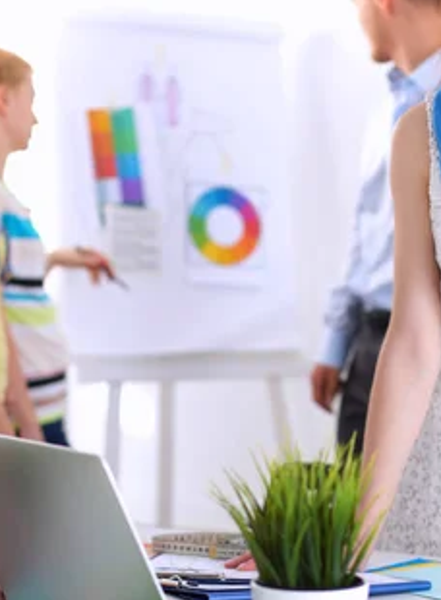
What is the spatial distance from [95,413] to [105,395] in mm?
70

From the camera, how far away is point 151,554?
5.14 feet

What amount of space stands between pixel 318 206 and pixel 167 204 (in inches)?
35.7

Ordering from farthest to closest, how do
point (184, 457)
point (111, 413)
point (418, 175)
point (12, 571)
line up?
point (184, 457) > point (111, 413) > point (418, 175) > point (12, 571)

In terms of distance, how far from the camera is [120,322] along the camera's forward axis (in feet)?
13.9

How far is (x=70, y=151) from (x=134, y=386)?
1037mm

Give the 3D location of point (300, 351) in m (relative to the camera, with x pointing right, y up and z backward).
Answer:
(0.26, -0.17, -4.54)

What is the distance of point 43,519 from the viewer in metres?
1.12

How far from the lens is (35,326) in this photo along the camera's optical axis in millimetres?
3334

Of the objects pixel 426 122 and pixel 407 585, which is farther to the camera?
pixel 426 122

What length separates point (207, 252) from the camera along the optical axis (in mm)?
4364

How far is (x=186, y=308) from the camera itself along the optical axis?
4.32 meters

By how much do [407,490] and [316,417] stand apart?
314cm

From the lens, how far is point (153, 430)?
4907mm

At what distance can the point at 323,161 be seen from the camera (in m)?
5.05

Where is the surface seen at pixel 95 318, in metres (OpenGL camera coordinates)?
(-0.38, -0.06, -4.22)

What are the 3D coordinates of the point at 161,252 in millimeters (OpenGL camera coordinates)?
(-183, 147, -4313)

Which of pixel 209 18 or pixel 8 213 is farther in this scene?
pixel 209 18

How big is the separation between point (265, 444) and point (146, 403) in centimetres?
47

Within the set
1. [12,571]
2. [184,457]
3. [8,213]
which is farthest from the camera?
[184,457]

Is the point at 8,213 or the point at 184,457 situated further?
the point at 184,457

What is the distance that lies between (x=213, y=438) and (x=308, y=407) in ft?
1.19

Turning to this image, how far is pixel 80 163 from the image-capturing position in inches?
167
